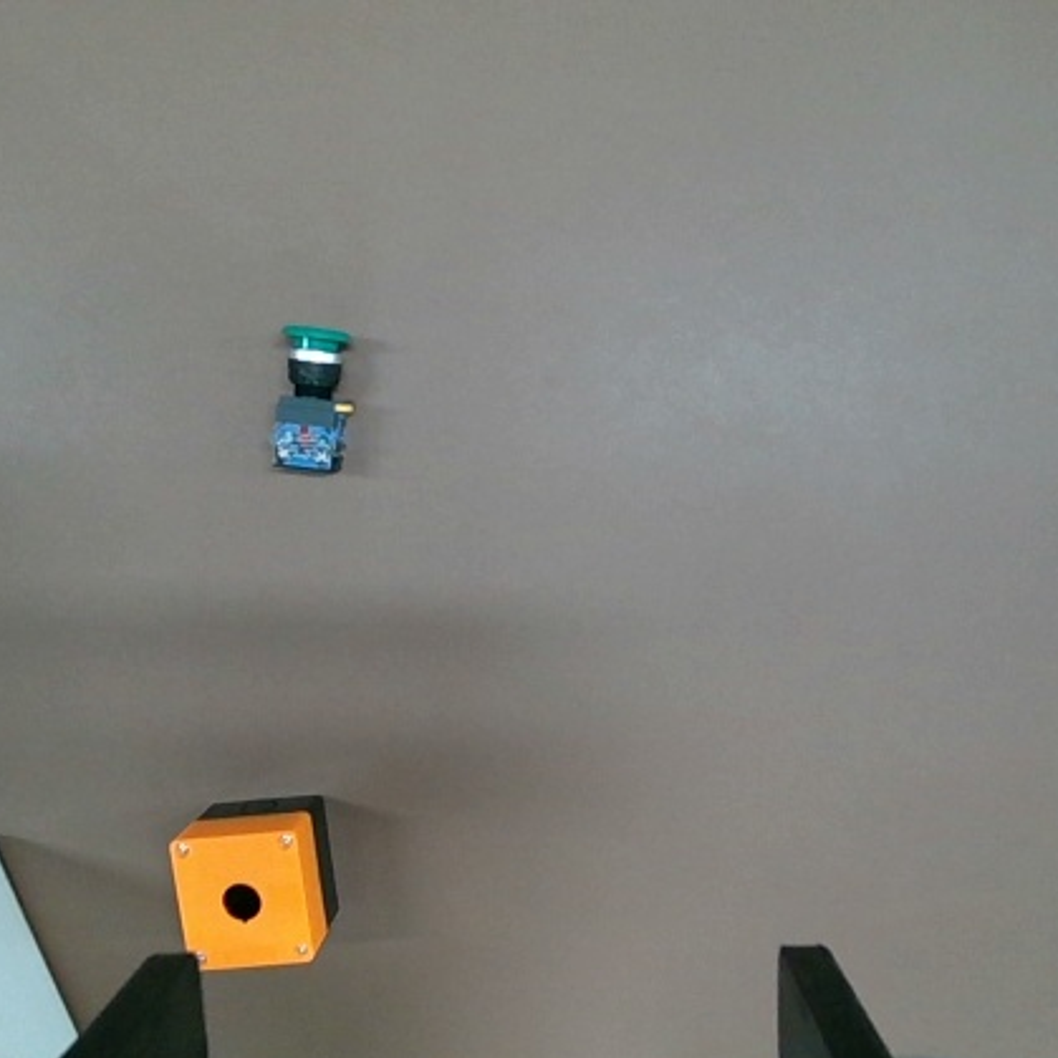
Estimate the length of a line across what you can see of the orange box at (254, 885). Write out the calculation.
Physical span ≈ 9.5 cm
Endpoints: (245, 801), (263, 964)
Span in pixels = √((263 − 245)² + (964 − 801)²) = 164 px
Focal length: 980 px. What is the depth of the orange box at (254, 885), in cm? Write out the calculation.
Distance from the camera = focal length × physical span ÷ span in pixels = 980 × 9.5 ÷ 164 = 56.8 cm
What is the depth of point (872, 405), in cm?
55.7
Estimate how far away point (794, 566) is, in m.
0.572
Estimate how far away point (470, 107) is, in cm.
53.8
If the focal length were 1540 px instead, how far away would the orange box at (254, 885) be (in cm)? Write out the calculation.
Distance from the camera = focal length × physical span ÷ span in pixels = 1540 × 9.5 ÷ 164 = 89.2 cm
